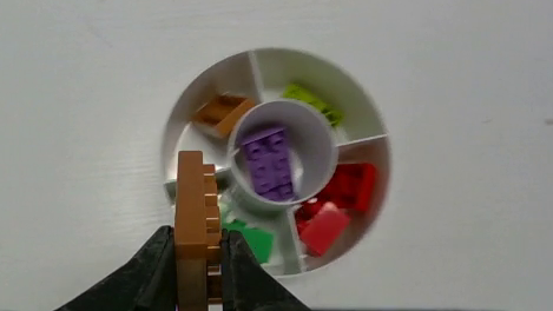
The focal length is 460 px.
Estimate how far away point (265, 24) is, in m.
0.402
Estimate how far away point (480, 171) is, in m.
0.391
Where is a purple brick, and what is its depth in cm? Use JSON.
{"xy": [270, 159], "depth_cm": 32.0}
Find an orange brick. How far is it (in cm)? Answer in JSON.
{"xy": [192, 216], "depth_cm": 14.1}
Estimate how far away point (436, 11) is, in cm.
40.8
